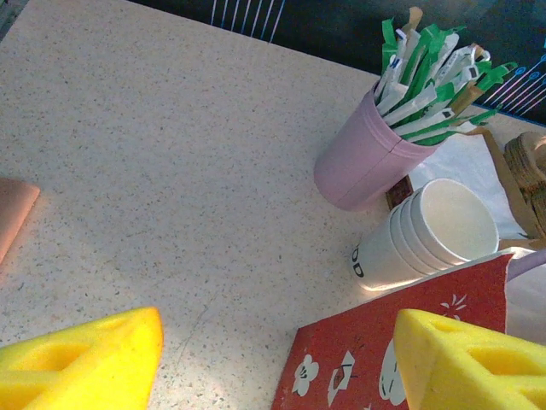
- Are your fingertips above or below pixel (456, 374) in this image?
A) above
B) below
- A)
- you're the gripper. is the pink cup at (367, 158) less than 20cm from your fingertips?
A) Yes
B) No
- B)
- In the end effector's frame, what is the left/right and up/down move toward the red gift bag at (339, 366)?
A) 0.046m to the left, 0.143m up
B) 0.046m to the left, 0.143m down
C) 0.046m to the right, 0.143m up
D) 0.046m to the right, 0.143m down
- D)
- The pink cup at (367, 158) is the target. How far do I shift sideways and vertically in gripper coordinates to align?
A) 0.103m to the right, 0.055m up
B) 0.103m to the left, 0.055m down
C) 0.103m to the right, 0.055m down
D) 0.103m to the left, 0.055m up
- C)
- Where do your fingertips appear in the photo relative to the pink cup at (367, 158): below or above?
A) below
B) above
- A)
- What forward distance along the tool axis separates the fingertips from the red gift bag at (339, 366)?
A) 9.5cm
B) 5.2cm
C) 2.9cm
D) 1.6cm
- A)
